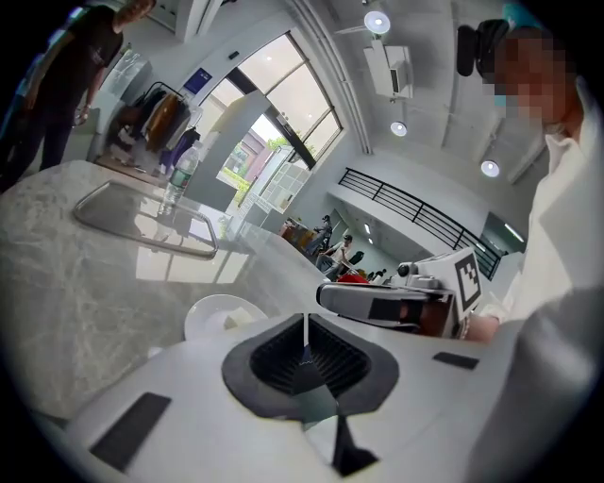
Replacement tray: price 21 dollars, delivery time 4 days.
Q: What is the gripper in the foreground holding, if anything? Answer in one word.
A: Nothing
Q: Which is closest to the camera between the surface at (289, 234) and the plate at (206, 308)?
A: The plate at (206, 308).
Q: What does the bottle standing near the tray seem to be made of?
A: It seems to be made of clear plastic.
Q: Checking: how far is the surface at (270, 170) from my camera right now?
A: 12.2 ft.
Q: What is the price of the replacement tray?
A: 21 dollars
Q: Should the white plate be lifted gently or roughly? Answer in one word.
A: Gently
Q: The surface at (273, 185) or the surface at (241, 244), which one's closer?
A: The surface at (241, 244).
